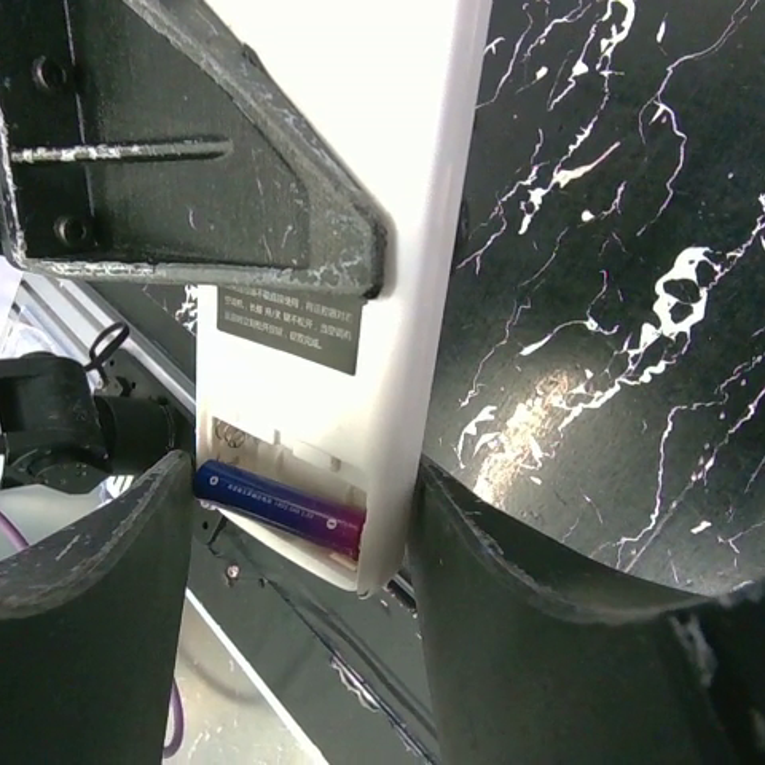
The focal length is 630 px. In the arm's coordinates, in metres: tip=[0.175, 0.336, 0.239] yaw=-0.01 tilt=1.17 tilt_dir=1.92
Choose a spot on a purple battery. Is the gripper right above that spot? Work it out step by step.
Purple battery: pixel (329, 525)
Going straight down, the gripper lands at: (301, 470)
Offset right in the picture ≈ 0.018 m
Offset up in the picture ≈ -0.012 m
Picture right, in the arm's axes = (cos(yaw), sin(yaw)) = (cos(-0.01), sin(-0.01)) = (1.000, -0.010)
Picture up, in the arm's axes = (-sin(yaw), cos(yaw)) = (0.010, 1.000)
Move = offset right · picture right + offset up · picture up = 0.018 · (1.000, -0.010) + (-0.012) · (0.010, 1.000) = (0.018, -0.012) m
Target = tip + move = (0.175, 0.336) + (0.018, -0.012) = (0.193, 0.324) m
Distance to move = √(0.018² + (-0.012)²) = 0.022 m
Lined up (within 0.02 m)? 0.022 ≥ 0.02, so no
